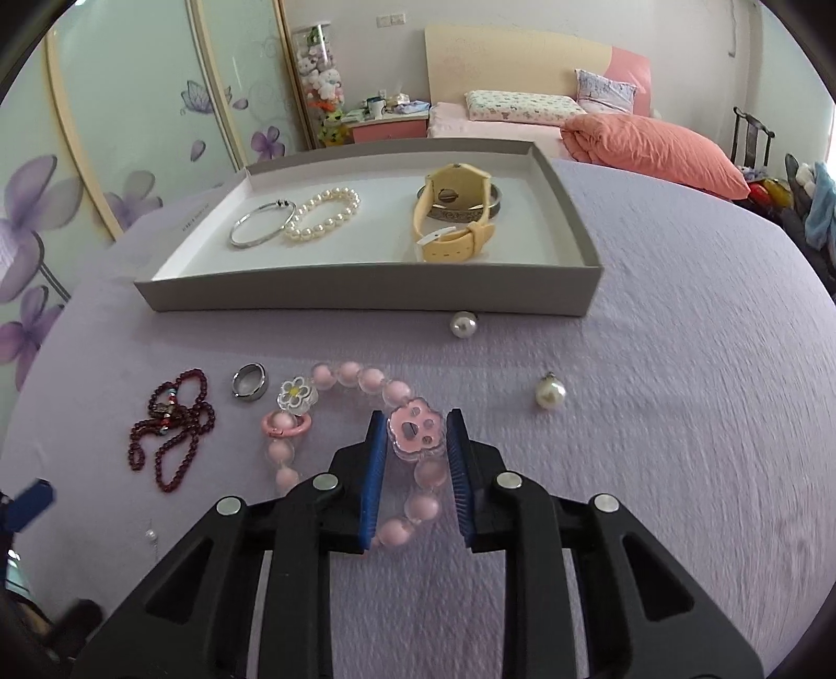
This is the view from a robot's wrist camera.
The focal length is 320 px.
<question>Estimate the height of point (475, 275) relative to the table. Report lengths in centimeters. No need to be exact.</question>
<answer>3 cm</answer>
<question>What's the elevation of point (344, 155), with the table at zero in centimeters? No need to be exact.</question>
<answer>2 cm</answer>
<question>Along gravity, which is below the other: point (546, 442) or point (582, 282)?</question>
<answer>Point (546, 442)</answer>
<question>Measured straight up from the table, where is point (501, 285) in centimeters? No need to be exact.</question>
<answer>2 cm</answer>
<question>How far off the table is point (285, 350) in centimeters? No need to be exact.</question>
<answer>0 cm</answer>
